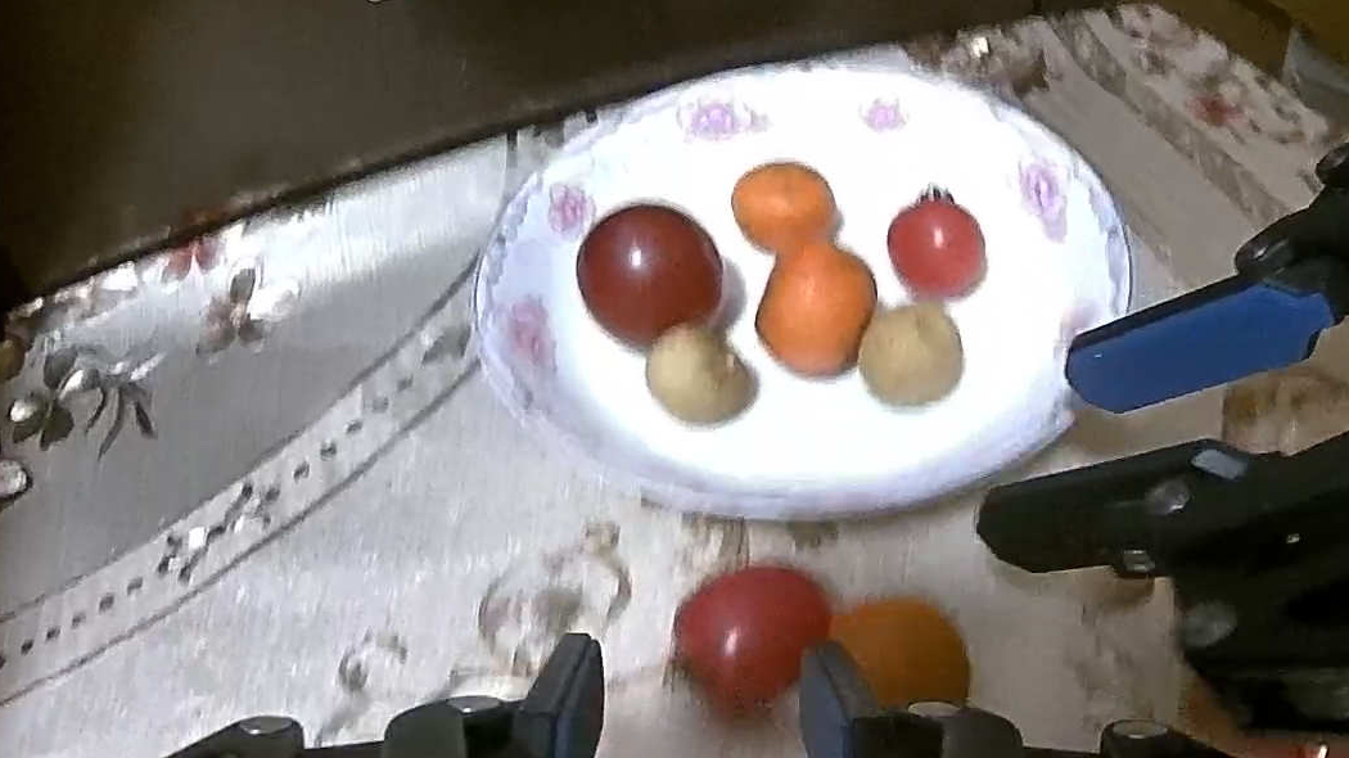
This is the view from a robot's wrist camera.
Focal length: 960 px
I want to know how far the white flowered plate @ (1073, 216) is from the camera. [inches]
It's about 10.2 in away.

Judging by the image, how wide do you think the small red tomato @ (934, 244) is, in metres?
About 0.027 m, judging by the image.

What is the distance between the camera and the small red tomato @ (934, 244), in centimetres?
Somewhere near 25.8 cm.

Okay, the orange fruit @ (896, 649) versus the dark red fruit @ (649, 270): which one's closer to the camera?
The orange fruit is in front.

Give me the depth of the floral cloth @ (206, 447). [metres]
That's 0.274 m.

